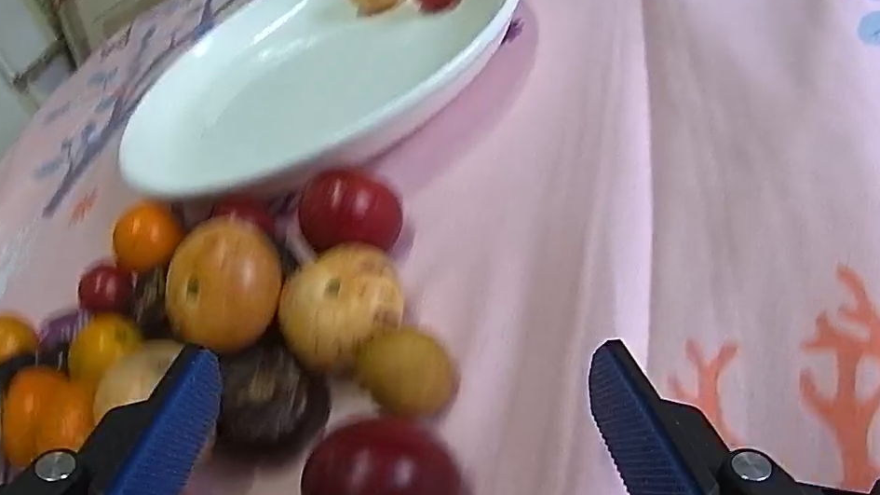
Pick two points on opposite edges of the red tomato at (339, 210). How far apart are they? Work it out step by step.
True span ≈ 3.8 cm
Endpoints: (298, 211), (401, 210)
Apparent span = √((401 - 298)² + (211 - 210)²) = 103 px
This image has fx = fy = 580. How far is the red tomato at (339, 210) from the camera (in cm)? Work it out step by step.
Depth = focal length × true span / apparent span = 580 × 3.8 / 103 = 21.4 cm
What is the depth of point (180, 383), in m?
0.094
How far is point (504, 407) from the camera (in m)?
0.155
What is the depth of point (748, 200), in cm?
16.4
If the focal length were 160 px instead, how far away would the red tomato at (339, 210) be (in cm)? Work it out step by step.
Depth = focal length × true span / apparent span = 160 × 3.8 / 103 = 5.9 cm
